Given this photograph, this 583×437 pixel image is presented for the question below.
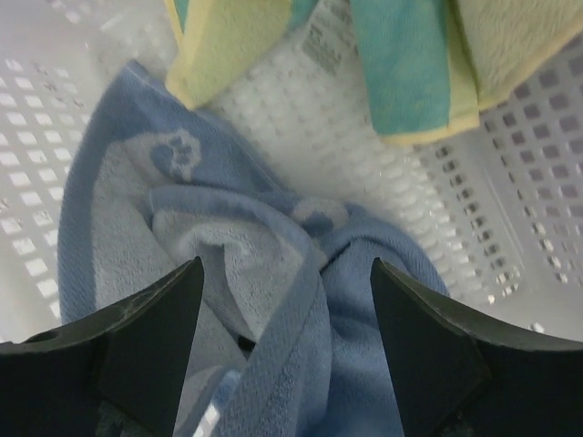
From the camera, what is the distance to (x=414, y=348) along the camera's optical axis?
9.9cm

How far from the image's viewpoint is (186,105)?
0.213 m

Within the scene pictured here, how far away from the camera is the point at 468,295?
22.3 cm

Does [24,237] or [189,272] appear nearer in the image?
[189,272]

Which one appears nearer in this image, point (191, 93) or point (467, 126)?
point (467, 126)

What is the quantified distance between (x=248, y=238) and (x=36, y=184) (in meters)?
0.177

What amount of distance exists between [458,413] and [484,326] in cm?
2.0

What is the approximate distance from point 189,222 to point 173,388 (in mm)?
97

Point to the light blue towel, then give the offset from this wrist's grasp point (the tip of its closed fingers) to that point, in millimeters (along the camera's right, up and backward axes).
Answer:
(273, 273), offset (-7, -8, -38)

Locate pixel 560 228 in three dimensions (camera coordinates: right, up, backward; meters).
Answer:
(0.142, -0.005, -0.185)

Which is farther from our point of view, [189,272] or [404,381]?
[189,272]

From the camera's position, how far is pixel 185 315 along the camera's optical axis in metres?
0.125

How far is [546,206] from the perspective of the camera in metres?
0.187

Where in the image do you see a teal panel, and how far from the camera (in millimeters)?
(410, 64), 169 millimeters

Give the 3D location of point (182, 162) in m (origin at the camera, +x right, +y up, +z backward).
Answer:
(-0.064, 0.034, -0.213)

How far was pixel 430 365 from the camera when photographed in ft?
0.289

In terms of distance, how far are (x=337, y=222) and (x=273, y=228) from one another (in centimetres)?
3.7

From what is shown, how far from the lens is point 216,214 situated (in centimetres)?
19.5

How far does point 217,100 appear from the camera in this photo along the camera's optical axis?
225mm
